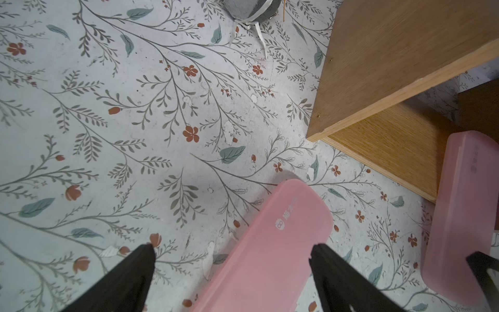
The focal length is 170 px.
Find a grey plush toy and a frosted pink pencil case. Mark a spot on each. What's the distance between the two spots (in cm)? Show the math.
Grey plush toy: at (250, 12), depth ≈ 21.2 cm
Frosted pink pencil case: at (258, 281), depth ≈ 17.2 cm
Offset in the image plane ≈ 28.0 cm
Depth offset = 21.2 − 17.2 = 4.0 cm
Total distance = √(offset in the image plane² + depth offset²) = √(28.0² + 4.0²) = 28.3 cm
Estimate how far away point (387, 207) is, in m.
0.238
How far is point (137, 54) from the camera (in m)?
0.196
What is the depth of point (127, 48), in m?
0.195
